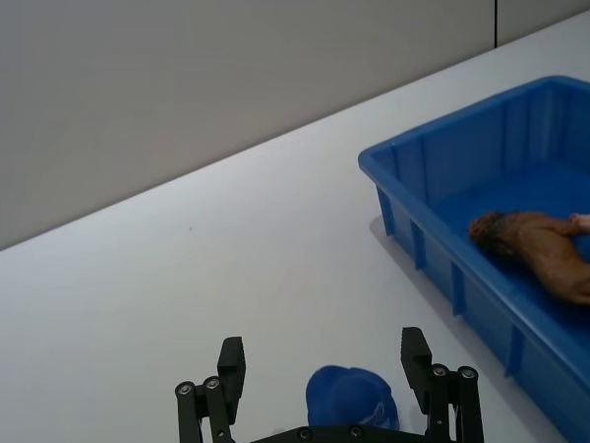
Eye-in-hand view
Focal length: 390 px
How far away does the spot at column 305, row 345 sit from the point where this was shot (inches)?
10.0 inches.
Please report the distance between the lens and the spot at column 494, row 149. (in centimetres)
29.9 centimetres.
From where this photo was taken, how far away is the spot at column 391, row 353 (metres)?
0.233 metres.
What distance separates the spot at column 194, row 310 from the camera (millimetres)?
303 millimetres.
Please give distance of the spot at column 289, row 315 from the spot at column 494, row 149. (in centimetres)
20.3 centimetres.
